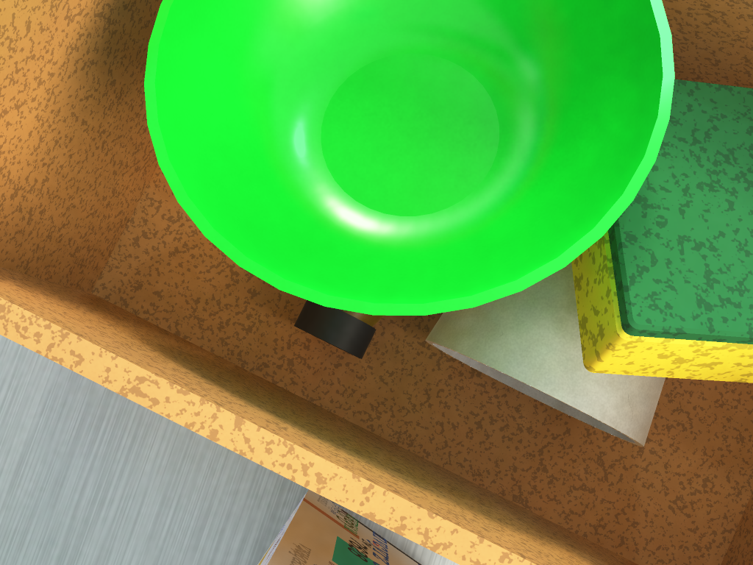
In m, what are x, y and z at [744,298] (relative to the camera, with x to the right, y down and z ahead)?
(0.099, 0.004, 0.232)

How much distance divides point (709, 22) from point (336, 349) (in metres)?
0.19

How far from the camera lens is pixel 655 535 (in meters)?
0.36

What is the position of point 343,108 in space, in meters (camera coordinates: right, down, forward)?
(-0.010, -0.056, 0.277)

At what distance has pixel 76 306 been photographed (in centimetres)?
26.9

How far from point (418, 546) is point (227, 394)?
162mm

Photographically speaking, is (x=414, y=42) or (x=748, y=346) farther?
(x=414, y=42)

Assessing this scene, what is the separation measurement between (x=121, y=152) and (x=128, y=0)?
2.69 inches

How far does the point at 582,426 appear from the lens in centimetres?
36.1

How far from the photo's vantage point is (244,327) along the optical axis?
0.36 meters

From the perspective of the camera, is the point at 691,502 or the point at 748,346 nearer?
the point at 748,346

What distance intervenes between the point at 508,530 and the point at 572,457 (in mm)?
130

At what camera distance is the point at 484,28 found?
277 mm

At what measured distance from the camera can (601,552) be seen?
325 millimetres

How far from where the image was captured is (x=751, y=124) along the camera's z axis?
0.26 m

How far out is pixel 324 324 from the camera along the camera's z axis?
32.8cm

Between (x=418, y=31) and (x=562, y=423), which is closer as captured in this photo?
(x=418, y=31)
